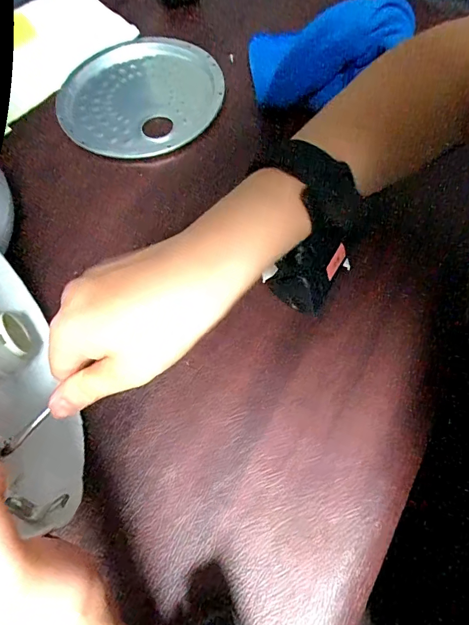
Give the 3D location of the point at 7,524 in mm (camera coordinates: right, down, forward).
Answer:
(-81, 76, 142)

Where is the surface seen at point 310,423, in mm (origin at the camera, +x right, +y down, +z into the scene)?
(57, 83, 296)

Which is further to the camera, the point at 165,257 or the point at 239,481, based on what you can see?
the point at 239,481

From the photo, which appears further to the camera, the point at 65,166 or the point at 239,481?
the point at 65,166

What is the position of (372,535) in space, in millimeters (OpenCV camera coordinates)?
(92, 149, 264)

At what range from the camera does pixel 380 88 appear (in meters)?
0.253

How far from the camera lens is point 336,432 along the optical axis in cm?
29.2

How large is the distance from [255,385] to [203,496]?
8.7 cm

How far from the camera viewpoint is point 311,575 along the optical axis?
0.257 m

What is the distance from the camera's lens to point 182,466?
0.288m

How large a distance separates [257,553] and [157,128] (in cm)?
40.8

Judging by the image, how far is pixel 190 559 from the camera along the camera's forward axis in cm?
26.4

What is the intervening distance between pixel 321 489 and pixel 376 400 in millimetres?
77

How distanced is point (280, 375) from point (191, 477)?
0.323ft

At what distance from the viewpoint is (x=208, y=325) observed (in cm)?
20.9

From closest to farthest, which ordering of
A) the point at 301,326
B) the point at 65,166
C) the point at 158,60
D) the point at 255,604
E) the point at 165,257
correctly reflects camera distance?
the point at 165,257 < the point at 255,604 < the point at 301,326 < the point at 65,166 < the point at 158,60

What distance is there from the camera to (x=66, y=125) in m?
0.423

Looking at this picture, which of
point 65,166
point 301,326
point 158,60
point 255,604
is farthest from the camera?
point 158,60

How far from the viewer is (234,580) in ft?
0.847

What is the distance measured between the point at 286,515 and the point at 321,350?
0.123 m

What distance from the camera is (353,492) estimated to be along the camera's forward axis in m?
0.275

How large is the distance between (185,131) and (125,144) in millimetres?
66

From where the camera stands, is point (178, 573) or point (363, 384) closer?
point (178, 573)
